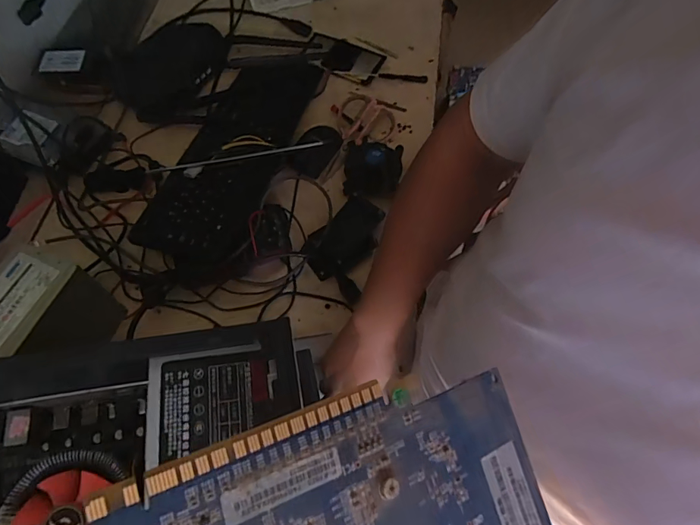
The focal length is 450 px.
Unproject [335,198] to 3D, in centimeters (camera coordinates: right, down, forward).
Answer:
(-2.5, -10.2, 71.2)

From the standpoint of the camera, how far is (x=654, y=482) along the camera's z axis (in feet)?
0.714

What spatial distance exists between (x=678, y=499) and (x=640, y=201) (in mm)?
133

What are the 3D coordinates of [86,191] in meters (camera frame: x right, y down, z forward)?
(-0.411, -0.110, 0.666)

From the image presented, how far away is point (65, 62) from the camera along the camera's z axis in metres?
0.714

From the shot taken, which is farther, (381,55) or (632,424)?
(381,55)

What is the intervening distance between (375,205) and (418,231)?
246 mm

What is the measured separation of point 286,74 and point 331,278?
386mm

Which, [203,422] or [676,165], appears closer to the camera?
[676,165]

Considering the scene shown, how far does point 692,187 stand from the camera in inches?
7.62

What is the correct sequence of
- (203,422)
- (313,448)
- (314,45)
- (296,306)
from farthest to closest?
(314,45) > (296,306) > (203,422) > (313,448)

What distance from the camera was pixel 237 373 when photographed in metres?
0.264

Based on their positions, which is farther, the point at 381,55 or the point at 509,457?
the point at 381,55

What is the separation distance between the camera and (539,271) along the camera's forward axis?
0.854ft

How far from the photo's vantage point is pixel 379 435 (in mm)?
137

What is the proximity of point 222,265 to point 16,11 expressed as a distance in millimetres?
475

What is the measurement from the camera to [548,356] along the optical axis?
26.2 centimetres

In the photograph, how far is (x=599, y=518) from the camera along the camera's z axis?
0.249m

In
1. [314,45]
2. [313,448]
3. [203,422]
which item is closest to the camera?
[313,448]

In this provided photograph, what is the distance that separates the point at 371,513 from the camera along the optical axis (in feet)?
0.425

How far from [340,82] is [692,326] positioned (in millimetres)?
724

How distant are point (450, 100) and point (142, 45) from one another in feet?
3.092

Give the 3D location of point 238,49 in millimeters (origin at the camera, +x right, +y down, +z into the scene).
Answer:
(-206, -391, 808)
